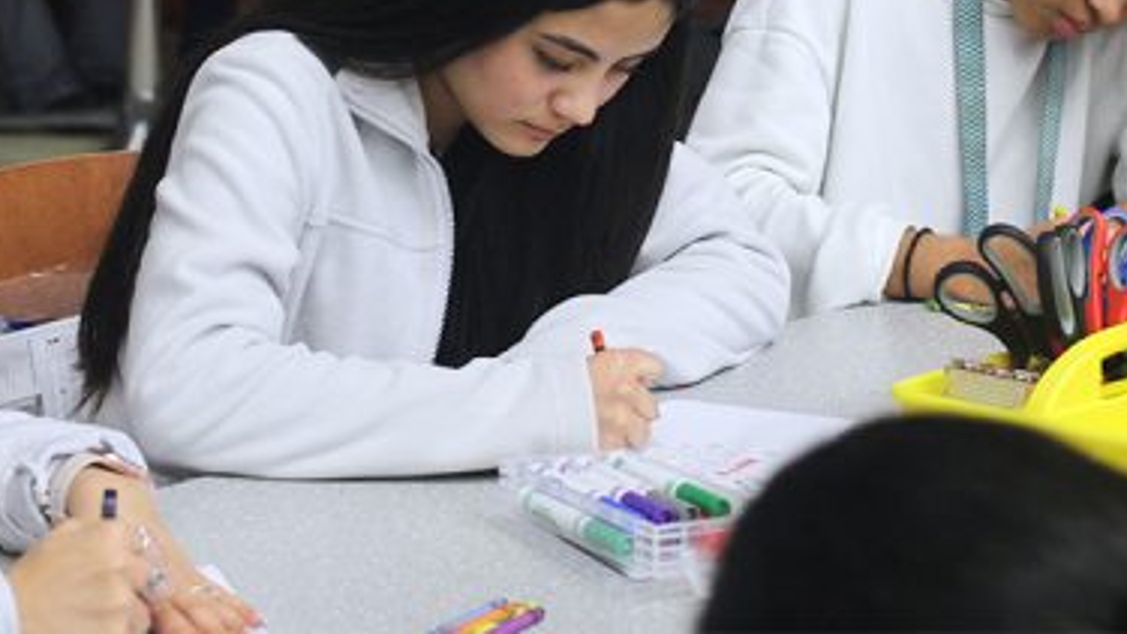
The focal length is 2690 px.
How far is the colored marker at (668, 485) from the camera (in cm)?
162.2
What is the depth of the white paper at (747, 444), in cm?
178.0
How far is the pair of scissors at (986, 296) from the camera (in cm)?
182.8
